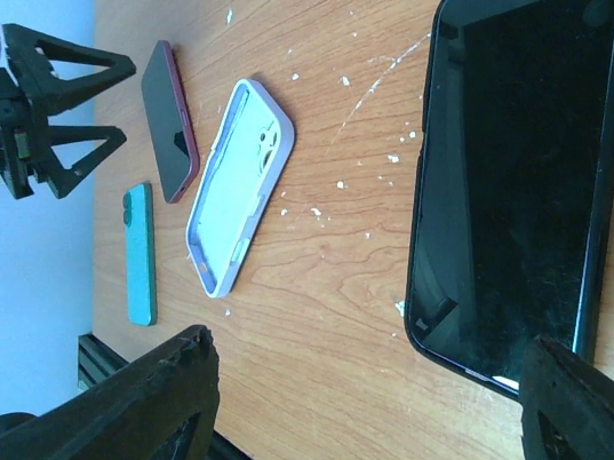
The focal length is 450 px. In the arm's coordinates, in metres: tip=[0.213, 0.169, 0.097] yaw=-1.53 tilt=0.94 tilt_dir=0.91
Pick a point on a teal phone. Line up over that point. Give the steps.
Teal phone: at (138, 199)
Going straight down, the gripper lands at: (541, 301)
Gap right in the picture ≈ -0.435 m
Gap up in the picture ≈ 0.055 m
Picture right, in the arm's axes = (cos(yaw), sin(yaw)) = (cos(-1.53), sin(-1.53)) = (0.041, -0.999)
Picture up, in the arm's axes = (-sin(yaw), cos(yaw)) = (0.999, 0.041)
Move = gap right × picture right + gap up × picture up = -0.435 × (0.041, -0.999) + 0.055 × (0.999, 0.041) = (0.037, 0.437) m
Target = tip + move = (0.213, 0.169) + (0.037, 0.437) = (0.250, 0.606) m
Distance to move = √(0.037² + 0.437²) = 0.439 m
Already lined up (within 0.02 m)? 0.439 ≥ 0.02, so no
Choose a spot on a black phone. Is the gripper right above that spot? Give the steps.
Black phone: at (532, 47)
Going straight down, the gripper lands at: (541, 301)
Gap right in the picture ≈ 0.002 m
Gap up in the picture ≈ 0.086 m
Picture right, in the arm's axes = (cos(yaw), sin(yaw)) = (cos(-1.53), sin(-1.53)) = (0.041, -0.999)
Picture up, in the arm's axes = (-sin(yaw), cos(yaw)) = (0.999, 0.041)
Move = gap right × picture right + gap up × picture up = 0.002 × (0.041, -0.999) + 0.086 × (0.999, 0.041) = (0.086, 0.002) m
Target = tip + move = (0.213, 0.169) + (0.086, 0.002) = (0.299, 0.171) m
Distance to move = √(0.086² + 0.002²) = 0.086 m
Lined up (within 0.02 m)? 0.086 ≥ 0.02, so no
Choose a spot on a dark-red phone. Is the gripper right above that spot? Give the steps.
Dark-red phone: at (164, 96)
Going straight down, the gripper lands at: (541, 301)
Gap right in the picture ≈ -0.355 m
Gap up in the picture ≈ 0.147 m
Picture right, in the arm's axes = (cos(yaw), sin(yaw)) = (cos(-1.53), sin(-1.53)) = (0.041, -0.999)
Picture up, in the arm's axes = (-sin(yaw), cos(yaw)) = (0.999, 0.041)
Move = gap right × picture right + gap up × picture up = -0.355 × (0.041, -0.999) + 0.147 × (0.999, 0.041) = (0.132, 0.361) m
Target = tip + move = (0.213, 0.169) + (0.132, 0.361) = (0.345, 0.530) m
Distance to move = √(0.132² + 0.361²) = 0.384 m
Lined up (within 0.02 m)? 0.384 ≥ 0.02, so no
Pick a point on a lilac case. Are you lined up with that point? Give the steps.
Lilac case: at (255, 139)
Going straight down, the gripper lands at: (541, 301)
Gap right in the picture ≈ -0.201 m
Gap up in the picture ≈ 0.085 m
Picture right, in the arm's axes = (cos(yaw), sin(yaw)) = (cos(-1.53), sin(-1.53)) = (0.041, -0.999)
Picture up, in the arm's axes = (-sin(yaw), cos(yaw)) = (0.999, 0.041)
Move = gap right × picture right + gap up × picture up = -0.201 × (0.041, -0.999) + 0.085 × (0.999, 0.041) = (0.077, 0.204) m
Target = tip + move = (0.213, 0.169) + (0.077, 0.204) = (0.290, 0.373) m
Distance to move = √(0.077² + 0.204²) = 0.218 m
Lined up (within 0.02 m)? 0.218 ≥ 0.02, so no
